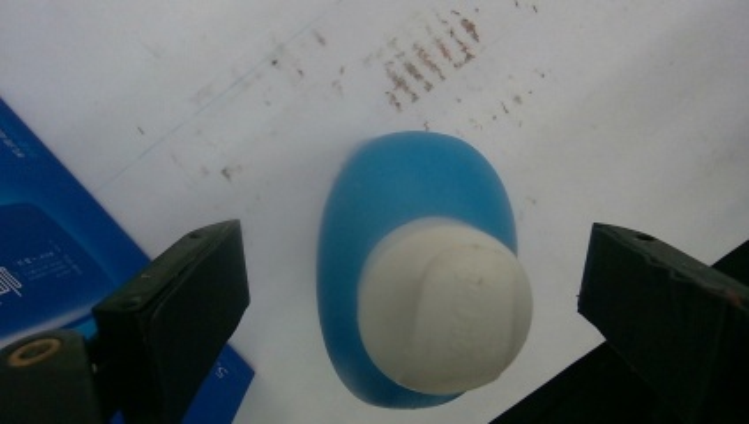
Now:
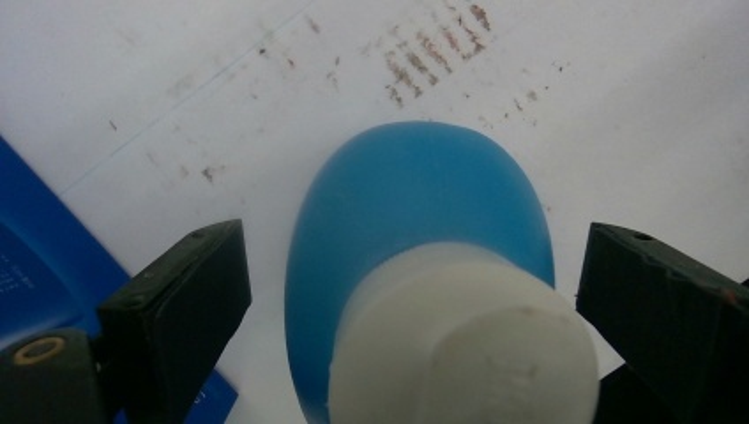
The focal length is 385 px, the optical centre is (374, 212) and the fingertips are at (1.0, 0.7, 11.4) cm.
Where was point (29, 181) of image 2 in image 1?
[68, 180]
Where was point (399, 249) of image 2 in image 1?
[402, 222]
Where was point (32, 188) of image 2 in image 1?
[71, 187]
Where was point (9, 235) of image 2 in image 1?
[58, 229]
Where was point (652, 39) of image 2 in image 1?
[625, 47]
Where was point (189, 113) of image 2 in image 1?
[209, 119]
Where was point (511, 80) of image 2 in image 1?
[498, 86]
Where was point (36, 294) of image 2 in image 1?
[83, 279]
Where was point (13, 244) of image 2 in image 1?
[62, 236]
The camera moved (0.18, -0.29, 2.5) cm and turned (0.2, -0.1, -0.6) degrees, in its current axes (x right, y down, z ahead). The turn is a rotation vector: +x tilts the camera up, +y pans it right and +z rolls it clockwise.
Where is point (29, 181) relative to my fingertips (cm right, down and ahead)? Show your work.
Match in image 1: (68, 180)
Lens distortion: small
Without the rotation = (68, 180) rotated by (-0.2, 0.1, 0.6) degrees = (70, 178)
Disparity in x = 70 - 29 = 41 px
Pixels from centre = 70 - 374 = -304 px
Depth = (focal length * move right - pixels from centre * move ahead) / disparity = (385 * 0.18 - (-304) * 2.5) / 41 = (69.3 - (-760)) / 41 = 829.3 / 41 = 20.2 cm
Right of the camera ~ -18.4 cm
Down from the camera ~ -1.7 cm
From the fingertips = (right, down, depth) - fingertips = (-18.4, -1.7, 20.2) - (1.0, 0.7, 11.4) = (-19.4, -2.4, 8.8) cm
Between the fingers? no
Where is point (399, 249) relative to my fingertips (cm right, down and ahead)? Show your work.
Match in image 1: (402, 222)
Lens distortion: small
Without the rotation = (402, 222) rotated by (-0.2, 0.1, 0.6) degrees = (403, 224)
Disparity in y = 224 - 249 = -25 px
Pixels from centre = 224 - 212 = 12 px
Depth = (focal length * move down - pixels from centre * move ahead) / disparity = (385 * (-0.29) - 12 * 2.5) / (-25) = (-111.65 - 30) / (-25) = -141.65 / (-25) = 5.7 cm
Right of the camera = (x - centre x) * depth / focal length = (399 - 374) * 5.7 / 385 = 0.4 cm
Down from the camera = (y - centre y) * depth / focal length = (249 - 212) * 5.7 / 385 = 0.5 cm
From the fingertips = (right, down, depth) - fingertips = (0.4, 0.5, 5.7) - (1.0, 0.7, 11.4) = (-0.6, -0.2, -5.7) cm
Between the fingers? no
